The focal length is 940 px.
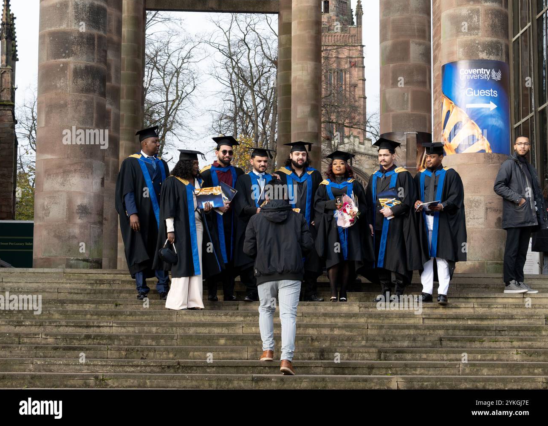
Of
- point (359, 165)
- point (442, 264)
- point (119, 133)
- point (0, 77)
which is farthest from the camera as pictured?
point (359, 165)

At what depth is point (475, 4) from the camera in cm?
1551

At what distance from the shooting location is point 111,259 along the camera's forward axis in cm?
2220

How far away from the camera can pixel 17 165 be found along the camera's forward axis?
2167 inches

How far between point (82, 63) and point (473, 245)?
23.1 ft

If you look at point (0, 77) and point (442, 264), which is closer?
point (442, 264)

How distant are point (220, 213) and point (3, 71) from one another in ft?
144

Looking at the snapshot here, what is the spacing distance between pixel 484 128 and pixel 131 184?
591 centimetres

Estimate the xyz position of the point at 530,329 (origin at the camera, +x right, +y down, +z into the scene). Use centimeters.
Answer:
(294, 134, 1074)

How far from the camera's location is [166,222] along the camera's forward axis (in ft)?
39.3

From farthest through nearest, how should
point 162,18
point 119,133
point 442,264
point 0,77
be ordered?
point 0,77, point 162,18, point 119,133, point 442,264

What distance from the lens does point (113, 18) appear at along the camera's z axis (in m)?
22.5

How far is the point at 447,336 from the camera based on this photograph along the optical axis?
10563mm

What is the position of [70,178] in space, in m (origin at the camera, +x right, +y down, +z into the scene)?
(-3.27, -0.56, 15.05)

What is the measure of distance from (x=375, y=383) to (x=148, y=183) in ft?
16.5

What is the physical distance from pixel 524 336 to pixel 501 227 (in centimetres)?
314

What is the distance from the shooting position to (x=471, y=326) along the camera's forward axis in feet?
35.4

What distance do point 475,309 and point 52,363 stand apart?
205 inches

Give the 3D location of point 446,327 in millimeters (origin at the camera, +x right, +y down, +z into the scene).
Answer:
(1983, 1323, 10790)

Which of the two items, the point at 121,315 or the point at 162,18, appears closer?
the point at 121,315

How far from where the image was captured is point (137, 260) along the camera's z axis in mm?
12242

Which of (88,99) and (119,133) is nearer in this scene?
(88,99)
